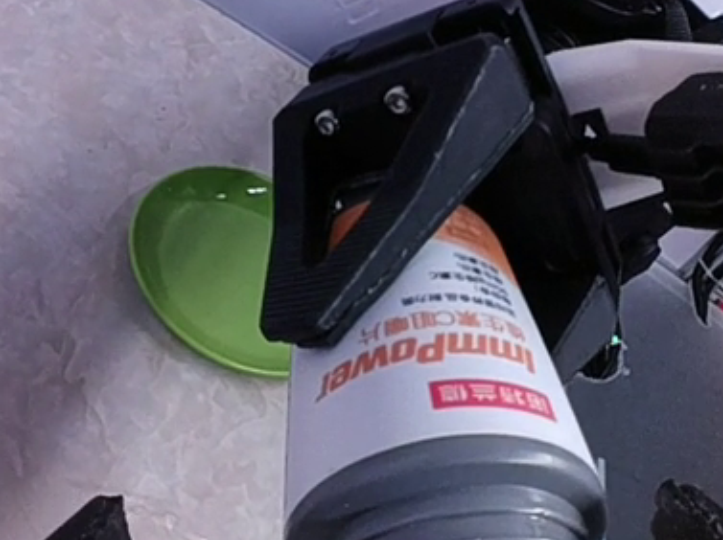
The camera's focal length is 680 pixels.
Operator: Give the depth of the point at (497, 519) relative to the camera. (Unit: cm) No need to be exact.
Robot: 9 centimetres.
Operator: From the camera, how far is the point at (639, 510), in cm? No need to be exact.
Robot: 45 centimetres.
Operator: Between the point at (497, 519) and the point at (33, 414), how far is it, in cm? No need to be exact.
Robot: 26 centimetres.
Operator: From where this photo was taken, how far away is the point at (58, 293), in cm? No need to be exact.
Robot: 33 centimetres.
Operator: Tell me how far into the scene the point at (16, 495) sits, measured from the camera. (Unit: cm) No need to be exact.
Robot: 26 centimetres.
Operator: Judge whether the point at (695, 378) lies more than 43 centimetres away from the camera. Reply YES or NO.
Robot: YES.
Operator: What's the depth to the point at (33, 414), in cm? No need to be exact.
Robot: 29 centimetres.
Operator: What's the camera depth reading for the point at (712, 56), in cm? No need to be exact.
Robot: 14 centimetres.
